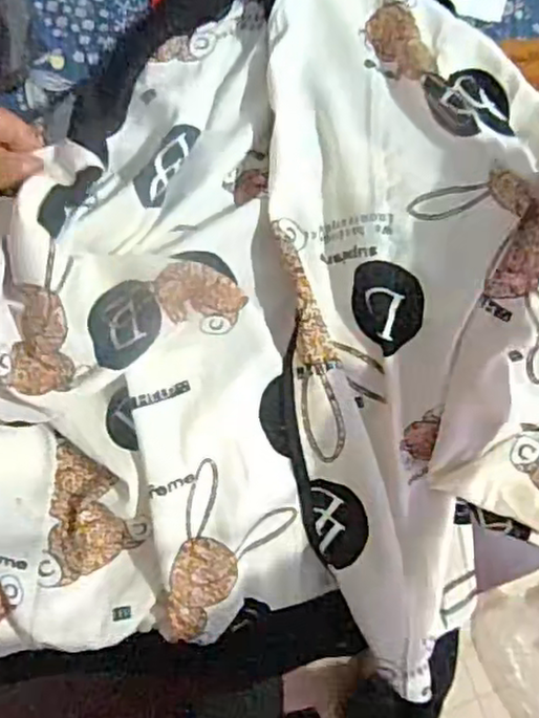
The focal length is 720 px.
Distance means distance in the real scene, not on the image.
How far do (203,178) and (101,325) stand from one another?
0.13m

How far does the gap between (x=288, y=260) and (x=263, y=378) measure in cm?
8.0

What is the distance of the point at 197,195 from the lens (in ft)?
1.62

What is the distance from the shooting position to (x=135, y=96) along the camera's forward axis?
500mm

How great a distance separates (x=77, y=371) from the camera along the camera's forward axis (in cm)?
44.2

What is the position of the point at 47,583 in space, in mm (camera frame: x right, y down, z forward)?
(-143, 145, 456)

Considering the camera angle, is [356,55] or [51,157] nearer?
[51,157]

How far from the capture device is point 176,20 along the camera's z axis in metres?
0.51

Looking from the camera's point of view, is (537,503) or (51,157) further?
(537,503)

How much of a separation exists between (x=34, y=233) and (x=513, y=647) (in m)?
1.12

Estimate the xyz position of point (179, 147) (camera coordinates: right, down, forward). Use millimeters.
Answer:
(-60, -141, 480)

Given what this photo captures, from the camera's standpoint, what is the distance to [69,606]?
17.91 inches

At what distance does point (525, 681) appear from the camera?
1.19 meters

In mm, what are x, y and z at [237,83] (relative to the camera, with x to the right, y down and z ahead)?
(-23, -196, 514)

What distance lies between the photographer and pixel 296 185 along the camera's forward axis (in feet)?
1.60

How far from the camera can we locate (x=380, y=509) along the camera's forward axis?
0.47 meters

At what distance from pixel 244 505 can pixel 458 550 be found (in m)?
0.17

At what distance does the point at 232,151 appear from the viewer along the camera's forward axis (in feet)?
1.64

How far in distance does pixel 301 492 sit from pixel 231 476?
51mm

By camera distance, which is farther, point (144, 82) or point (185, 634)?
point (144, 82)

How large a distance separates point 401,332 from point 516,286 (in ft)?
0.26
